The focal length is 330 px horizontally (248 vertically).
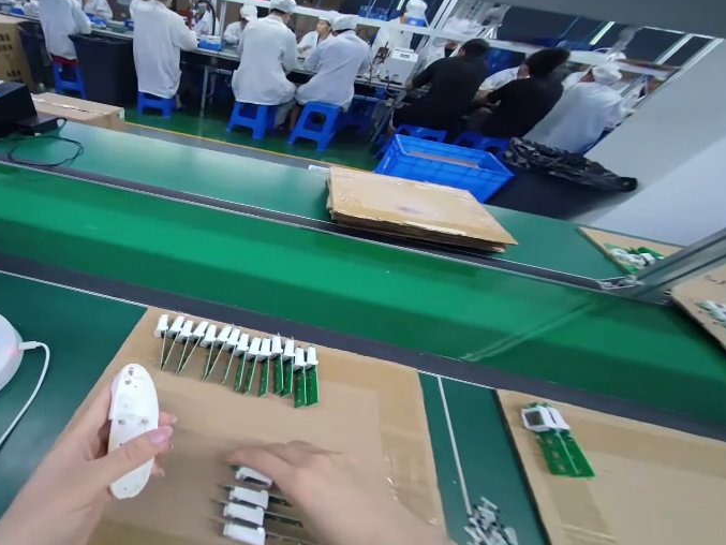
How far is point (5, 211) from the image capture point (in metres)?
0.393

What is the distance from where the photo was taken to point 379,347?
497mm

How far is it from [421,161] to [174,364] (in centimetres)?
184.5

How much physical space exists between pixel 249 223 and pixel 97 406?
52.0 cm

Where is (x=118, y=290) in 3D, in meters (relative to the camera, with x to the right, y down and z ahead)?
(-0.326, 0.035, 0.384)

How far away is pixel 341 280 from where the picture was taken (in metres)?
0.600

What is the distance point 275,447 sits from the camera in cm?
27.0

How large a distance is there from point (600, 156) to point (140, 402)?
292.8cm

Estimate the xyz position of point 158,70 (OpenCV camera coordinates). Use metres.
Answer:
(-1.841, -2.560, 2.668)

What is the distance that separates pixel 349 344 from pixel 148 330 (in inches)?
10.31

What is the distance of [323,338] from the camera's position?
1.492 ft

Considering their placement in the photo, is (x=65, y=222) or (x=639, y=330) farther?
(x=639, y=330)

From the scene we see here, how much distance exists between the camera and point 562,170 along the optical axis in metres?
1.996

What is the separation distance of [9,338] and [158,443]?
252 millimetres

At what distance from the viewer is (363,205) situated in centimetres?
73.3

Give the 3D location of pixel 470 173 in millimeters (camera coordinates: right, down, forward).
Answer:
(492, -656, 1967)

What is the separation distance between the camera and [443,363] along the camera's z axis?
0.526 m

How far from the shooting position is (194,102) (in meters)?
3.548

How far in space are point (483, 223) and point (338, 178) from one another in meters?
0.333
